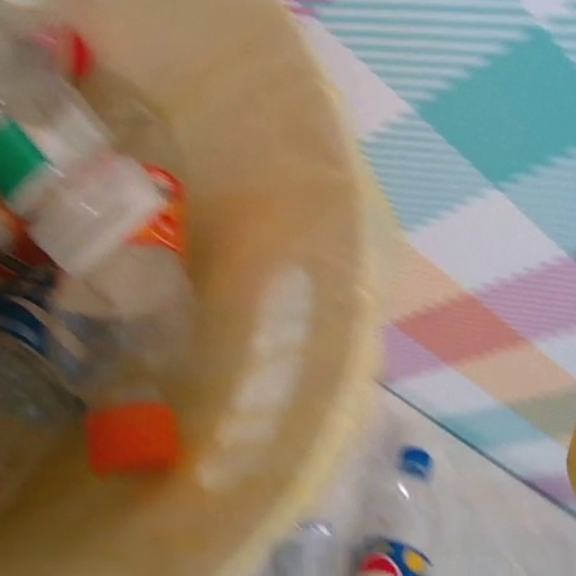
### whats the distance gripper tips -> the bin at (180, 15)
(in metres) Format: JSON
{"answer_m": 0.202}

